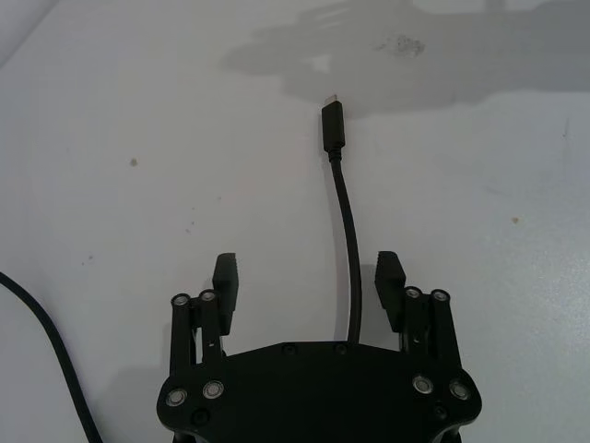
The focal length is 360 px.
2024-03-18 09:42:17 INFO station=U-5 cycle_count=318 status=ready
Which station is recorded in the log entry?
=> The station recorded in the log entry is U-5.
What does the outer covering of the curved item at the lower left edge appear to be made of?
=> It appears to be made of flexible plastic or rubber.
Quick one: depth of the small straight plug at (332, 125)? [meters] Return JSON.
=> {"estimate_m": 0.197}
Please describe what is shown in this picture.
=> A black two-fingered gripper is positioned over a pale surface on which a black cable with a connector lies between its fingers, while another black cable curves at the lower left and a shadow falls across the top.
distance from the small straight plug at (332, 125) to the point at (201, 196)? [meters] Return JSON.
=> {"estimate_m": 0.081}
is the point at (169, 139) closer than 0.097 m to the camera
Return JSON.
=> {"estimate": false}
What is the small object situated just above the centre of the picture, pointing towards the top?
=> It is a black cable connector with a slim metal tip, resembling a USB plug.
Next, the distance between the point at (169, 139) and the point at (86, 178). [meters] Return JSON.
=> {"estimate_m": 0.054}
